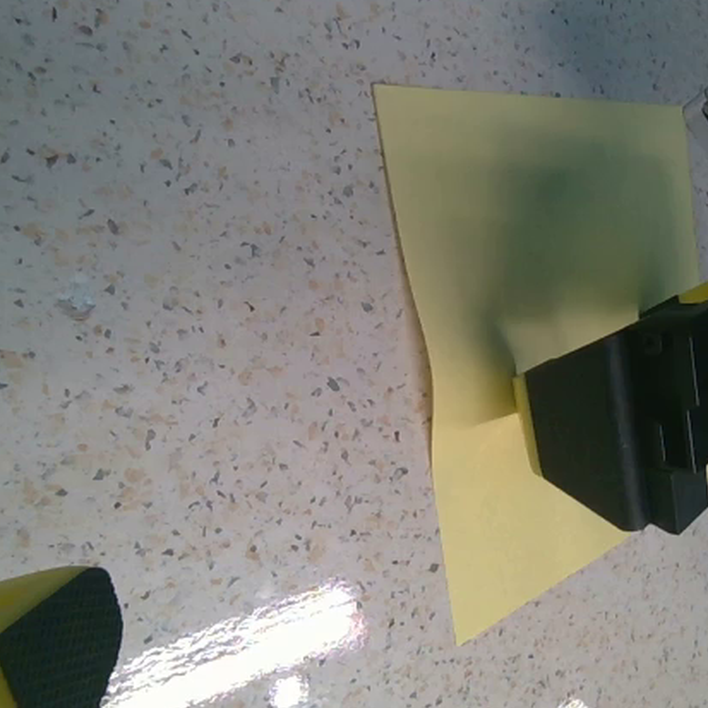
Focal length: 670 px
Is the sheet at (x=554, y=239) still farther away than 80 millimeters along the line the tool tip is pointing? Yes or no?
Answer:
Yes
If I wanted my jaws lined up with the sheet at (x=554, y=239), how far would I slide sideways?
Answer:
Right by 4.6 centimeters
